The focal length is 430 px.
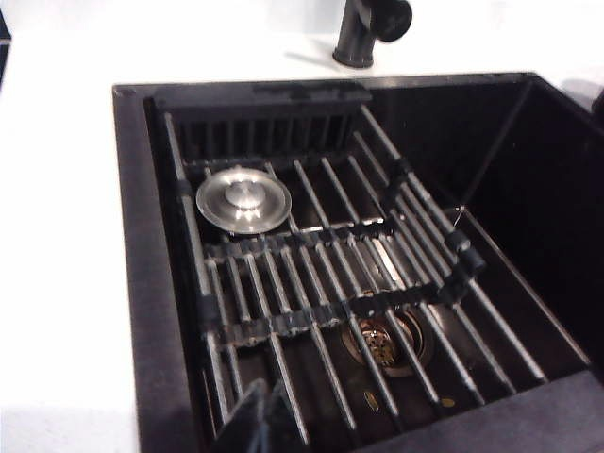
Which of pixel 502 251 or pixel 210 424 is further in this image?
pixel 502 251

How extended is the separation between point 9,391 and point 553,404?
27.3cm

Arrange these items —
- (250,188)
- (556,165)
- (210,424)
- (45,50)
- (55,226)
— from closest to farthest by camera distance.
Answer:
(210,424)
(55,226)
(250,188)
(45,50)
(556,165)

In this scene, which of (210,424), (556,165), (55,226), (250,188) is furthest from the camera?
(556,165)

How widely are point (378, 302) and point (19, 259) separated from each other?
9.81 inches

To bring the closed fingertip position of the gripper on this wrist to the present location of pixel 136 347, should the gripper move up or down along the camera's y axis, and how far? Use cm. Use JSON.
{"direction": "down", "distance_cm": 2.4}

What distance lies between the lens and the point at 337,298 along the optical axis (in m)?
0.347

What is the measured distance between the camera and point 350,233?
0.395 meters

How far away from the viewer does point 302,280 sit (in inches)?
14.33

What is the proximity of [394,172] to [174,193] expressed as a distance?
0.630 ft

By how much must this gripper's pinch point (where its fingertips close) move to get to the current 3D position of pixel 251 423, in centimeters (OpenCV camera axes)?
(-0.2, 0.0, -1.2)

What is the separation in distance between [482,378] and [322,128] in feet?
1.044

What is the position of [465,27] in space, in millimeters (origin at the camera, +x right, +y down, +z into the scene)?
(218, -280, 602)

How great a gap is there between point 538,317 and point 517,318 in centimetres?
2.8

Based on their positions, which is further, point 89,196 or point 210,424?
point 89,196

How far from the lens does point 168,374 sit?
0.212 meters

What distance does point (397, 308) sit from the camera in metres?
0.348

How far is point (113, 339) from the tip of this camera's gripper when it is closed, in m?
0.162

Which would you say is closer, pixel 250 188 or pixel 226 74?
pixel 250 188

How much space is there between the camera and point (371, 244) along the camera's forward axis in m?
0.392

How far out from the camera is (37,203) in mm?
284

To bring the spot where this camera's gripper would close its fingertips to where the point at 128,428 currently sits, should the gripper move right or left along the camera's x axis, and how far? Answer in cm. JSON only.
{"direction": "left", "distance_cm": 7.4}

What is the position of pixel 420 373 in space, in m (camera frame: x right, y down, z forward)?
(0.080, 0.106, 0.312)

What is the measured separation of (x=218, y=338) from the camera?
0.841 ft

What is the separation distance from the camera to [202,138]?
0.412m

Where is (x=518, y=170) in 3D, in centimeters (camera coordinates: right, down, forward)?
(26.9, -7.4, 55.6)

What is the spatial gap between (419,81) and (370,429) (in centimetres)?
37.2
